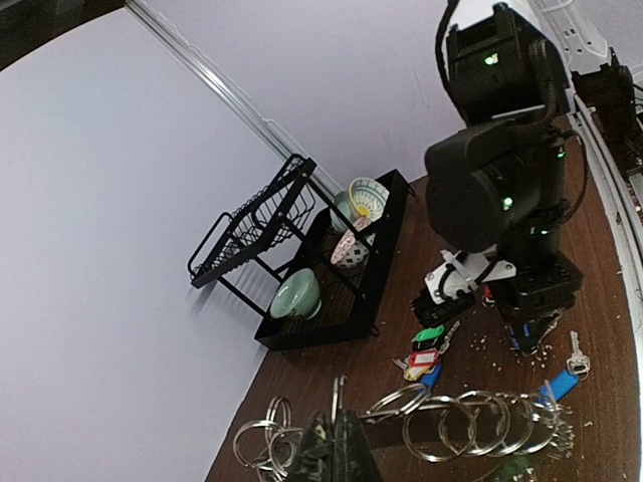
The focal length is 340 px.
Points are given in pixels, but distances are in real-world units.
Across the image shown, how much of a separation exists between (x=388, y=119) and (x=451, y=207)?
660mm

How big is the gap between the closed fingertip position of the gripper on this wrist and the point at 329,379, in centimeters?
47.2

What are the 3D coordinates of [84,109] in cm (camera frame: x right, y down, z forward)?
(-56.4, -32.3, 58.7)

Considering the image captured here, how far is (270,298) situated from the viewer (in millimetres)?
794

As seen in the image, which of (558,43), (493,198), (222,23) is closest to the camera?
(493,198)

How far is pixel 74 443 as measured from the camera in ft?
1.399

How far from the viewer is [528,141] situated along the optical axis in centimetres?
18.2

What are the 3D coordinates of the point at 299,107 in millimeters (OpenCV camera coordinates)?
(-84, -381, 846)

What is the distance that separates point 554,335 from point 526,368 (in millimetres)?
47

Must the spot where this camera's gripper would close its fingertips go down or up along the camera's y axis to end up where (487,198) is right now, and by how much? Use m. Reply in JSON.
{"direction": "up", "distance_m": 0.081}

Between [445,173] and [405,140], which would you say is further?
[405,140]

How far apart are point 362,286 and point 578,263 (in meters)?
0.324

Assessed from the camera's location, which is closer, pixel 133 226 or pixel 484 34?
pixel 484 34

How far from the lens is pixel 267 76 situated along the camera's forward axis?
79.8cm

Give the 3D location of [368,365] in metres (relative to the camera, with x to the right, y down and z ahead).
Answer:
(0.057, 0.175, 0.499)

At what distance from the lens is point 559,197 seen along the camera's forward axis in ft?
0.696

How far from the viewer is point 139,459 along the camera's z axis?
1.626ft

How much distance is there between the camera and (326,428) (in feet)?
0.260

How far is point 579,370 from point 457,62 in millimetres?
307

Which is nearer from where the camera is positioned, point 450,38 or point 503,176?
point 503,176

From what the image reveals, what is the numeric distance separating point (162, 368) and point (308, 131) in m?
0.697

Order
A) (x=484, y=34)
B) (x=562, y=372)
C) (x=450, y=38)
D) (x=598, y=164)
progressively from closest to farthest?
(x=484, y=34) → (x=450, y=38) → (x=562, y=372) → (x=598, y=164)

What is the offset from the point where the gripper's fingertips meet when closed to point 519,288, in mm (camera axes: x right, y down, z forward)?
(145, -23, 141)

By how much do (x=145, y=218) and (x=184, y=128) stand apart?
0.880ft

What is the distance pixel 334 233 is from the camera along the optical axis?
2.900 ft

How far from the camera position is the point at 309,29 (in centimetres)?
66.1

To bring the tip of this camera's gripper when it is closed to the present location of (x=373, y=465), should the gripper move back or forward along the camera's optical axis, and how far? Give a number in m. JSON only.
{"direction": "back", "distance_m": 0.030}
